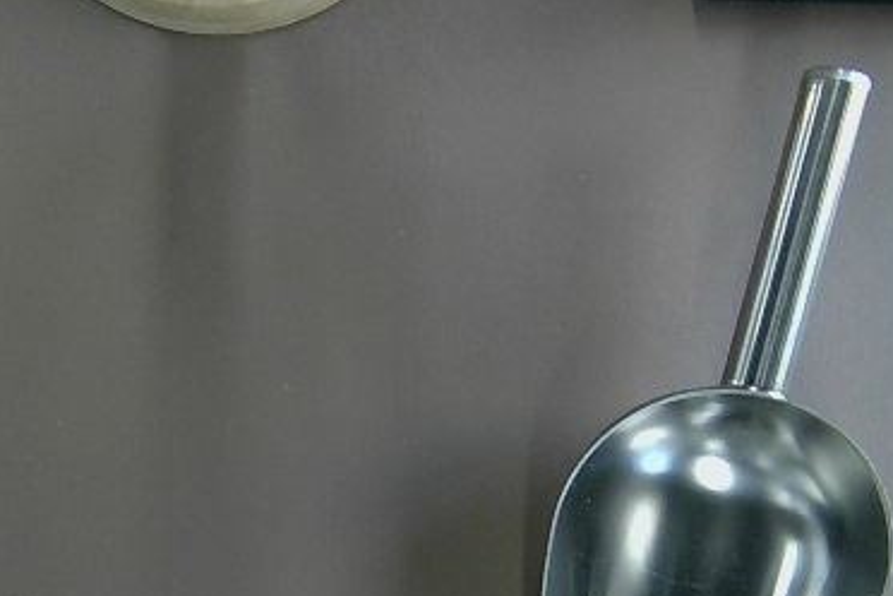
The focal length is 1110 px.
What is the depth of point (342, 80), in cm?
37.2
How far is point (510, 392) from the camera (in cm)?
36.2
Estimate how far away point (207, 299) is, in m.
0.366
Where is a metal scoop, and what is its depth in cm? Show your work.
Position in the image: (716, 573)
Opposite edges: (617, 423), (886, 505)
Apparent size = sqrt((886 - 617)^2 + (505 - 423)^2) = 281 px
Actual size: about 7.8 cm
Distance = focal length * actual size / apparent size = 1110 * 7.8 / 281 = 30.8 cm
